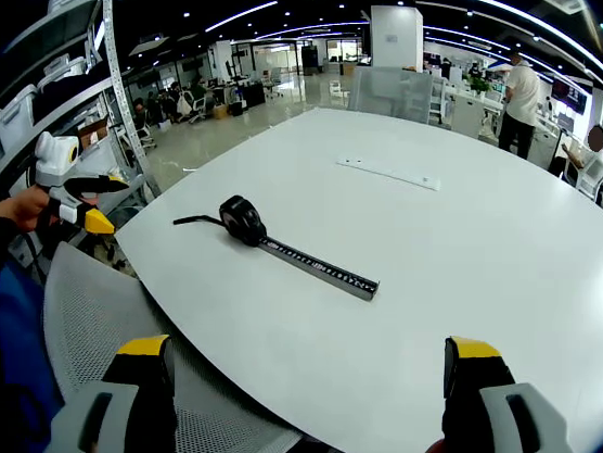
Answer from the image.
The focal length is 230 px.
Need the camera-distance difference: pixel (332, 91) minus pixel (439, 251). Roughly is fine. 476 centimetres more distance.
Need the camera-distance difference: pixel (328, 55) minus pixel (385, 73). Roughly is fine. 448 centimetres more distance.
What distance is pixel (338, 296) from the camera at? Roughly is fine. Roughly 34 centimetres from the viewpoint.
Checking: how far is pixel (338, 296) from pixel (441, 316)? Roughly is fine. roughly 17 centimetres
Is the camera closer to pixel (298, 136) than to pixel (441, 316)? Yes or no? no
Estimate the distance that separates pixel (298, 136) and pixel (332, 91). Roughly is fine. About 534 centimetres apart.
